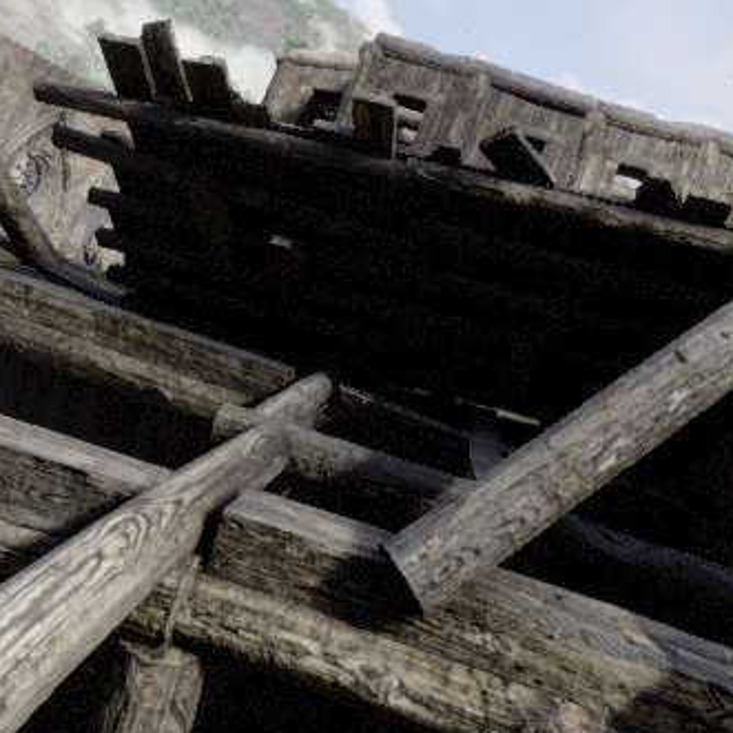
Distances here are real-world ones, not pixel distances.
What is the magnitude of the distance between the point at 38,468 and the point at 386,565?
6.55 ft

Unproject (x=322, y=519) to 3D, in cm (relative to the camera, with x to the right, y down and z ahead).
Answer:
(-24, 89, 445)

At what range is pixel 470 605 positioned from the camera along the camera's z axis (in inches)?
158

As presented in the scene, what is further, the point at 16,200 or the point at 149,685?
the point at 16,200

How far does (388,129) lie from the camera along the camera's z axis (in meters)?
6.03

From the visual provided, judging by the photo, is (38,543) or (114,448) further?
(114,448)

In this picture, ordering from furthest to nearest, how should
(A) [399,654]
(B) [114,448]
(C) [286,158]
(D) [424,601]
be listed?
(B) [114,448] → (C) [286,158] → (A) [399,654] → (D) [424,601]

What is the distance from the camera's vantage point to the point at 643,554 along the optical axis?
5.63m

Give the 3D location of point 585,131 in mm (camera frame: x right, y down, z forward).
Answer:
(4120, -4401, 12462)

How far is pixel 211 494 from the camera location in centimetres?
445

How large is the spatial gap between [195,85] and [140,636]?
4.53m

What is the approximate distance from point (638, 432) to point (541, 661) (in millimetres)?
1375

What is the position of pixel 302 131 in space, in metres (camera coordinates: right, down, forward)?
(-0.58, -2.21, 6.48)

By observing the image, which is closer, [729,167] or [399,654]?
[399,654]

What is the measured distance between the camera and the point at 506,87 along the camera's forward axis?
12609mm

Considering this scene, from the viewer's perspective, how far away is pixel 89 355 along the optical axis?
835 cm

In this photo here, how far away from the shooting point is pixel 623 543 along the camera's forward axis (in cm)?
567

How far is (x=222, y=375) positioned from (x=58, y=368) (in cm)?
186

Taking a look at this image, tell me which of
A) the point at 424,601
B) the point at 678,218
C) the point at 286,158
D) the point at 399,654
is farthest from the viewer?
the point at 286,158

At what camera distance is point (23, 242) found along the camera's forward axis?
10002 mm

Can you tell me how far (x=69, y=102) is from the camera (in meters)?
6.87

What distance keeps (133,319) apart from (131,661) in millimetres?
4721

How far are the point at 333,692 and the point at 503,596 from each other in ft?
3.50
